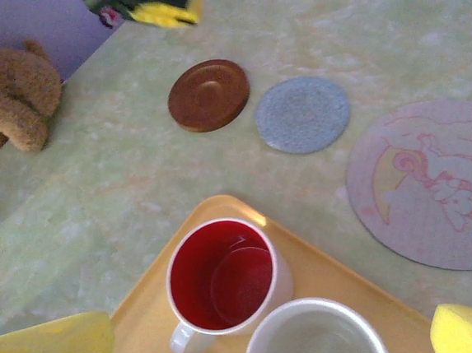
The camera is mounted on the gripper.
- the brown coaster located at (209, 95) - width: 106 mm
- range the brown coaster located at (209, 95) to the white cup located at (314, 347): 314 mm
